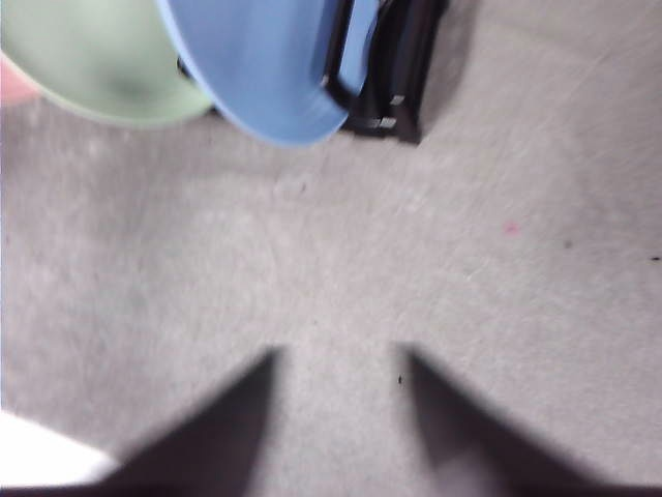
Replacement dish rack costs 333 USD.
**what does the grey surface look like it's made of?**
Concrete or similar

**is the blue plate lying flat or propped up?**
It looks propped up on its edge.

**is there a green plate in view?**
Yes, there is

**Could you tell me the side and height adjustment to line the gripper up with the green plate at (94,62)? Answer in metres. Use a full sentence.**
To face the green plate at (94,62) head-on, the hand should translate 0.18 m left and 0.07 m up.

**To get my fingers lined up with the blue plate at (260,62), which way and how far do I move sideways? Answer in metres. Use a full sentence.**
The horizontal offset in the image from the tool tip to the blue plate at (260,62) is 0.05 m left.

**How far to go forward till I'm level with the green plate at (94,62)? Answer in metres. Use a full sentence.**
The green plate at (94,62) lies ahead of the gripper tips, along the gripper axis, by 0.26 m.

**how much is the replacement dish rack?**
333 USD

